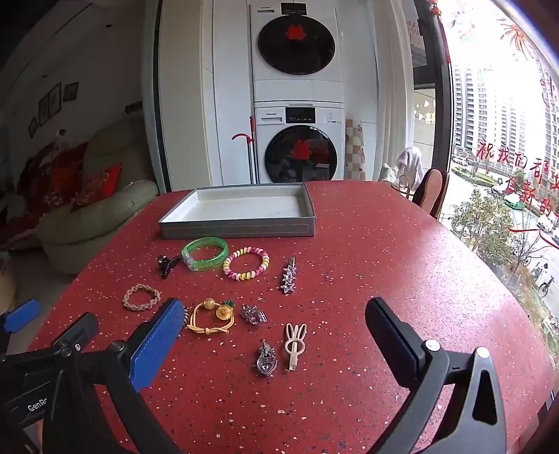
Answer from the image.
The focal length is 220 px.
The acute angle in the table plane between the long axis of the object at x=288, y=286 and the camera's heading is 10°.
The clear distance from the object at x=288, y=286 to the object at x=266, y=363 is 0.08 metres.
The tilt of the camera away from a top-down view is 62°.
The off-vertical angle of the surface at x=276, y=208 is 88°.
